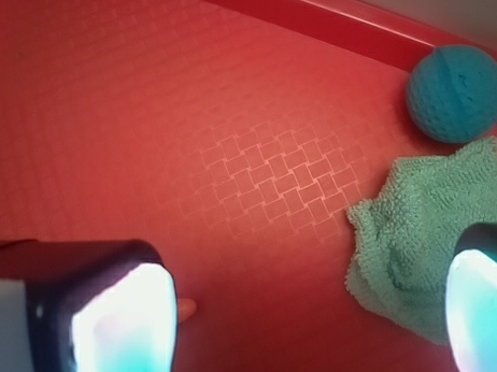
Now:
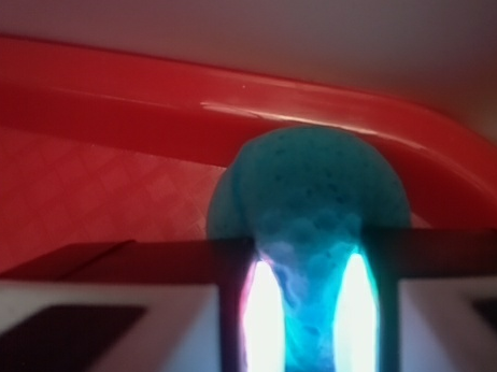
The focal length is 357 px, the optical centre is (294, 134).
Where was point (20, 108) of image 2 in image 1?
[306, 19]
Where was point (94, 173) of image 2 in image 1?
[334, 58]
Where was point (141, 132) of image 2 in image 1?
[365, 42]
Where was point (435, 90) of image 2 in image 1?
out of view
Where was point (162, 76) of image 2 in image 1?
[385, 17]
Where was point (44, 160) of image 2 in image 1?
[308, 48]
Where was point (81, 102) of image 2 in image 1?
[343, 21]
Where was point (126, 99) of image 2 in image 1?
[368, 24]
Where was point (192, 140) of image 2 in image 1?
[389, 50]
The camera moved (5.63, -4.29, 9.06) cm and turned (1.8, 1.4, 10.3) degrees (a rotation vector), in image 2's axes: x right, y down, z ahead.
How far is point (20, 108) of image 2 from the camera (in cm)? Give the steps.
Same point in image 1: (306, 19)
Lens distortion: too large to triangulate
Depth by eye ≈ 8.0 cm
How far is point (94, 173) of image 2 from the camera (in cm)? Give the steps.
Same point in image 1: (334, 58)
Lens distortion: too large to triangulate
Depth by eye ≈ 8.3 cm
